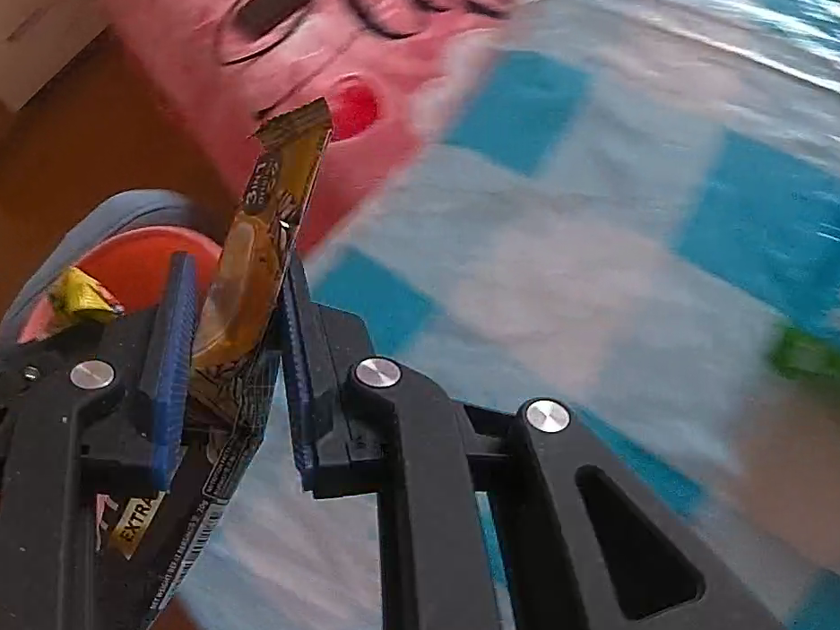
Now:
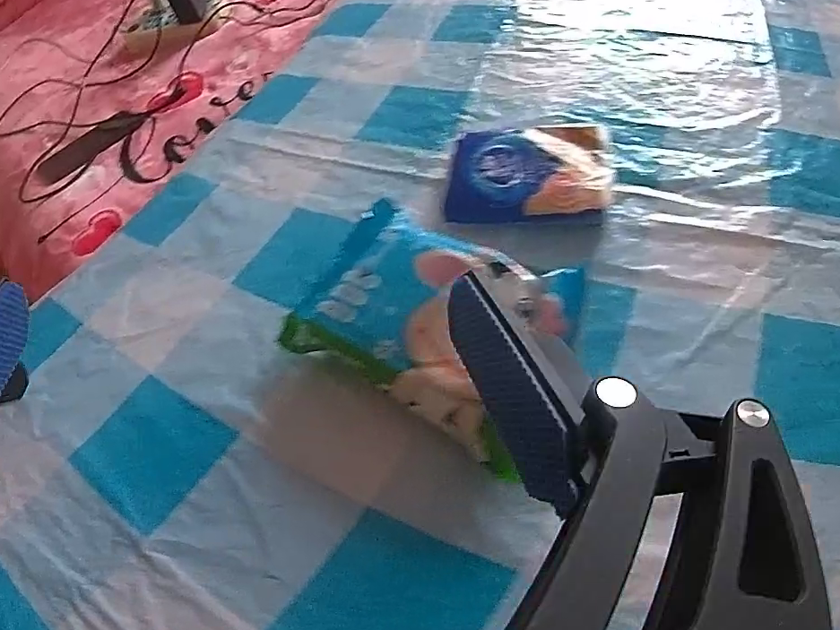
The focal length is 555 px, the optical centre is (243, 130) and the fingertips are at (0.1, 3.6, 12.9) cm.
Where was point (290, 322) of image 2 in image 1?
[786, 334]
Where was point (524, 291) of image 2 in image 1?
out of view
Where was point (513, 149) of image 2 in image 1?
out of view
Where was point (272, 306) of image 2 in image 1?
[736, 293]
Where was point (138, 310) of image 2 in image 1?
[529, 289]
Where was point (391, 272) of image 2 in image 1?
out of view
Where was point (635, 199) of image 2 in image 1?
out of view
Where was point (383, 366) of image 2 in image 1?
out of view
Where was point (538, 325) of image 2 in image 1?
out of view
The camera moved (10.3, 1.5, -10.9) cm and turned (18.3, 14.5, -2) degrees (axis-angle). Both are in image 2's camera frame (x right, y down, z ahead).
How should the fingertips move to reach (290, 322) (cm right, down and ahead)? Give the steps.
Same point in image 1: (786, 334)
Lens distortion: too large to triangulate
Estimated depth ≈ 20.5 cm
Right of the camera ≈ 1.8 cm
Down from the camera ≈ 7.4 cm
From the fingertips = (right, down, depth) − fingertips = (1.8, 7.4, 20.5) − (0.1, 3.6, 12.9) = (1.7, 3.8, 7.6) cm
Between the fingers? no
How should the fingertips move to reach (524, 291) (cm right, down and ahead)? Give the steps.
Same point in image 1: out of view, so can't triangulate
Estimated depth ≈ 15.6 cm
Right of the camera ≈ 9.0 cm
Down from the camera ≈ 5.2 cm
From the fingertips = (right, down, depth) − fingertips = (9.0, 5.2, 15.6) − (0.1, 3.6, 12.9) = (8.9, 1.6, 2.7) cm
Between the fingers? no
